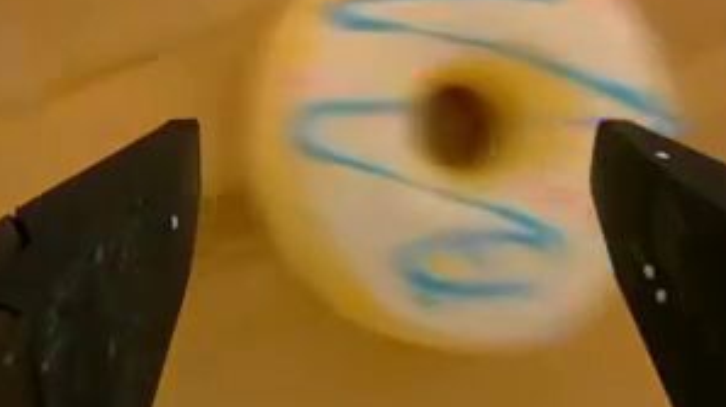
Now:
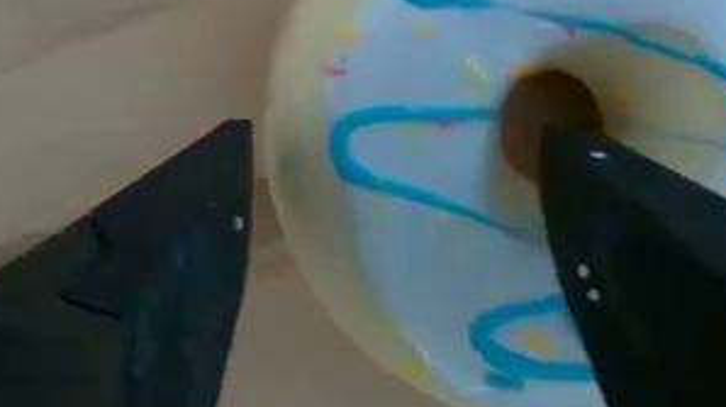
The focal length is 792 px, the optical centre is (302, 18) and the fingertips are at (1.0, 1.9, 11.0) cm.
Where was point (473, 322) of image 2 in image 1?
[402, 258]
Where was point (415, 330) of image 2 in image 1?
[357, 268]
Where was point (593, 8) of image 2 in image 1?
[473, 29]
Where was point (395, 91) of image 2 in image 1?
[337, 92]
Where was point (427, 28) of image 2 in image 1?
[358, 46]
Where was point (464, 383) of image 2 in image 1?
[397, 306]
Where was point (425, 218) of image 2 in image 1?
[364, 181]
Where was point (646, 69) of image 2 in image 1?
[514, 72]
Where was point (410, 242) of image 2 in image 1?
[355, 203]
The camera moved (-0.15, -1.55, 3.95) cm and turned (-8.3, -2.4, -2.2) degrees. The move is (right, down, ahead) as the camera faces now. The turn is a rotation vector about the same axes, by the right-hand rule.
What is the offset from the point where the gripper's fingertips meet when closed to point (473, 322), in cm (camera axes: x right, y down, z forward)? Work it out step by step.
Same point in image 1: (402, 258)
Lens distortion: small
With the camera's turn undone = (402, 258) rotated by (8.3, 2.4, 2.2) degrees = (425, 142)
Parallax in y = 142 - 322 = -180 px
Pixels from centre = 142 - 18 = 124 px
Depth = (focal length * move down - pixels from centre * move ahead) / parallax = (792 * (-1.55) - 124 * 3.95) / (-180) = (-1227.6 - 489.8) / (-180) = -1717.4 / (-180) = 9.5 cm
Right of the camera = (x - centre x) * depth / focal length = (473 - 302) * 9.5 / 792 = 2.1 cm
Down from the camera = (y - centre y) * depth / focal length = (322 - 18) * 9.5 / 792 = 3.6 cm
Offset = (right, down, depth) - fingertips = (2.1, 3.6, 9.5) - (1.0, 1.9, 11.0) = (1.1, 1.7, -1.5) cm
Between the fingers? maybe
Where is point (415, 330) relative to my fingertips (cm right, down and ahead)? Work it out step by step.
Same point in image 1: (357, 268)
Lens distortion: small
With the camera's turn undone = (357, 268) rotated by (8.3, 2.4, 2.2) degrees = (381, 150)
Parallax in y = 150 - 330 = -180 px
Pixels from centre = 150 - 18 = 132 px
Depth = (focal length * move down - pixels from centre * move ahead) / parallax = (792 * (-1.55) - 132 * 3.95) / (-180) = (-1227.6 - 521.4) / (-180) = -1749 / (-180) = 9.7 cm
Right of the camera = (x - centre x) * depth / focal length = (415 - 302) * 9.7 / 792 = 1.4 cm
Down from the camera = (y - centre y) * depth / focal length = (330 - 18) * 9.7 / 792 = 3.8 cm
Offset = (right, down, depth) - fingertips = (1.4, 3.8, 9.7) - (1.0, 1.9, 11.0) = (0.4, 1.9, -1.3) cm
Between the fingers? maybe
